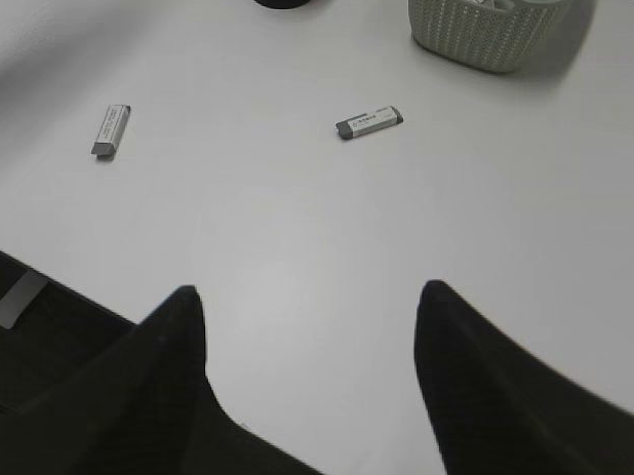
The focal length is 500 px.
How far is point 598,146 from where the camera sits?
1.451 feet

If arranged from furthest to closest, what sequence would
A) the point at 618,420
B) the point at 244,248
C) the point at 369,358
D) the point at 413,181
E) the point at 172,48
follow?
the point at 172,48
the point at 413,181
the point at 244,248
the point at 369,358
the point at 618,420

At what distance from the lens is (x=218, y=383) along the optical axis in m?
0.339

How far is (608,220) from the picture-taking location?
1.320 ft

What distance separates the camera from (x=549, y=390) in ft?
0.252

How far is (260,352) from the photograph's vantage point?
0.349 metres

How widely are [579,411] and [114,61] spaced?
528 mm

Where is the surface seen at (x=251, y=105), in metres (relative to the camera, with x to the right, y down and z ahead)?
(-0.061, -0.124, 0.468)

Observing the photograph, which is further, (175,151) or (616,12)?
(616,12)

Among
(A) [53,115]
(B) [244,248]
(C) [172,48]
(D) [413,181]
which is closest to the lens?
(B) [244,248]

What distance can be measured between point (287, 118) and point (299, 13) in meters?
0.153

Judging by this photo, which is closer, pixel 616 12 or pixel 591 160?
pixel 591 160

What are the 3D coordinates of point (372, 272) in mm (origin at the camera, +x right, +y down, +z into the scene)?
(42, 26, 378)

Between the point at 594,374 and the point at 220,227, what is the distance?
286 millimetres

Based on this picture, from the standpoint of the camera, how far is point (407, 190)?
41.8cm

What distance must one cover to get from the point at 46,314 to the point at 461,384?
1.152 m

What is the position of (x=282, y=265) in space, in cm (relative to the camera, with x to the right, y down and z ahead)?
(-2.6, 2.1, 38.2)

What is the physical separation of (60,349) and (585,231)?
0.997 m

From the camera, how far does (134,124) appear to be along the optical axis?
45.5 centimetres

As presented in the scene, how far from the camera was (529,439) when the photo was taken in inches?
2.61

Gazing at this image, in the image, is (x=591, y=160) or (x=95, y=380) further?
(x=591, y=160)

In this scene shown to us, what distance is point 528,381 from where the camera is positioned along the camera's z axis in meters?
0.079

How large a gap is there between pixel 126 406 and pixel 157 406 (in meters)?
0.015
